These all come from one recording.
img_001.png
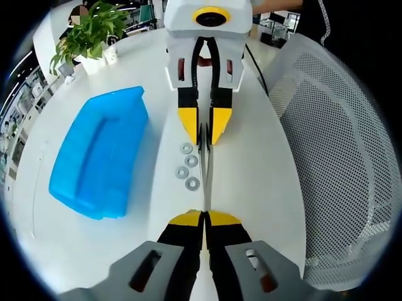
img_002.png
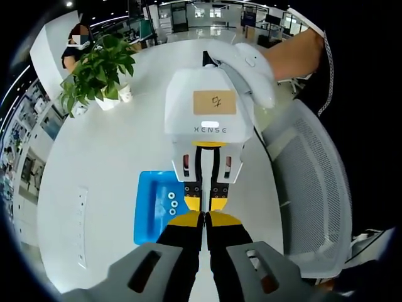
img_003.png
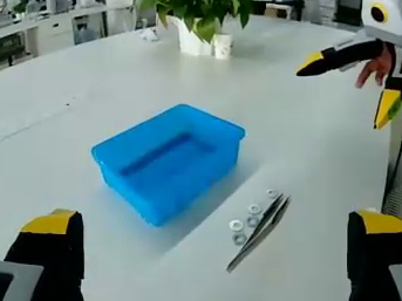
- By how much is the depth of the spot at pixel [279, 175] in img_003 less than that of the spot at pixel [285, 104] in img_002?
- 1.200 m
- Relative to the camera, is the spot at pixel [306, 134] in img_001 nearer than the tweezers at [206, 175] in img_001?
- no
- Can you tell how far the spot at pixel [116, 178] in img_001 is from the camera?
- about 0.108 m
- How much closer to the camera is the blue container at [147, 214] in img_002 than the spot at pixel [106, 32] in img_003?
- 3.243 m
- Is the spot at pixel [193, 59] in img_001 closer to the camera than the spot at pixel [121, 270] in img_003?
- yes
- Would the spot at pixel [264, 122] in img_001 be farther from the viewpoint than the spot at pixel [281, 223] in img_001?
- yes
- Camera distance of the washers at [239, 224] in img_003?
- about 0.266 m
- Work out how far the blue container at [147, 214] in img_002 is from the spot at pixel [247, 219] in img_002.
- about 0.230 m
